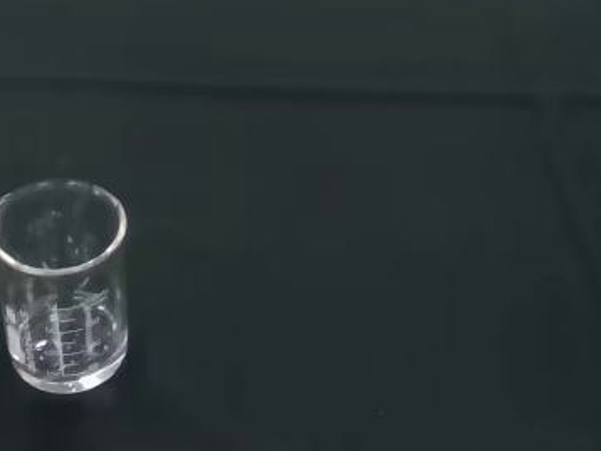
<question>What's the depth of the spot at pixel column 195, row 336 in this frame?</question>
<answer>57 centimetres</answer>
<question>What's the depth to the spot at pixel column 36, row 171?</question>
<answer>66 centimetres</answer>
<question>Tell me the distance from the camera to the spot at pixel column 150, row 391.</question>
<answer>54 centimetres</answer>
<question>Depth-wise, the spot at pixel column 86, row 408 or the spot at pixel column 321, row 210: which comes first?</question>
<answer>the spot at pixel column 86, row 408</answer>
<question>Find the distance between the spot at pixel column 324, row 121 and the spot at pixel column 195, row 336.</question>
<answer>22 centimetres</answer>
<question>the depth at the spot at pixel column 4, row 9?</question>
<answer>79 centimetres</answer>
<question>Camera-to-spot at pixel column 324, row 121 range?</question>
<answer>72 centimetres</answer>
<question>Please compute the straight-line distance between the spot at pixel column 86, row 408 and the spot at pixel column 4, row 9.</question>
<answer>39 centimetres</answer>
